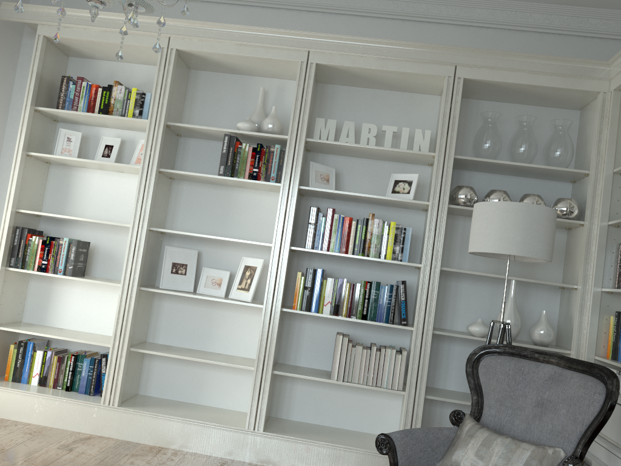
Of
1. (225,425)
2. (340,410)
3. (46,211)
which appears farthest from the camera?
(46,211)

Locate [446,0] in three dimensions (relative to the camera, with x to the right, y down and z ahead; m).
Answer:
(0.98, -1.67, 3.88)

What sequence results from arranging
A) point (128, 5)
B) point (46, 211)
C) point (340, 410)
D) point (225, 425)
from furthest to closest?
point (46, 211) → point (340, 410) → point (225, 425) → point (128, 5)

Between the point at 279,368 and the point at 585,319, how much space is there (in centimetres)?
195

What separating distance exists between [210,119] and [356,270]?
1.57 metres

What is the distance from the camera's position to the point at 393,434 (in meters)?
2.45

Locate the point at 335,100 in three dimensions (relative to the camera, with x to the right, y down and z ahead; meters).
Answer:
(0.18, -0.97, 3.95)

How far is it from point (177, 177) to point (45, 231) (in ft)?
3.72

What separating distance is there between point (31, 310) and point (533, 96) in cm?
392

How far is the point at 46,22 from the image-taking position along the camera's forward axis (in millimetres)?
3762

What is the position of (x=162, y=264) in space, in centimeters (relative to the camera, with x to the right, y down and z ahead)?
(-103, 22, 375)

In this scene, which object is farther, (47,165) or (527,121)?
(47,165)

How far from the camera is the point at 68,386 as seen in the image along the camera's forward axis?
12.1ft

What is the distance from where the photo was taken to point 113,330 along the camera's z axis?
11.7ft

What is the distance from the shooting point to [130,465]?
3.10 m

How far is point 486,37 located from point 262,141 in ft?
5.85

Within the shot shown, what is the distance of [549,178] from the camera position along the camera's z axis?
146 inches

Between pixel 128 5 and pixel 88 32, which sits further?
pixel 88 32

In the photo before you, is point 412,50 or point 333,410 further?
point 333,410

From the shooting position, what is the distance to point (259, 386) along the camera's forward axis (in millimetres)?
3448

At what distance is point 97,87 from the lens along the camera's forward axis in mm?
3902

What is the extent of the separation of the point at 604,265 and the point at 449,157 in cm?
115

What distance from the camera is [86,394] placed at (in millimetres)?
3690
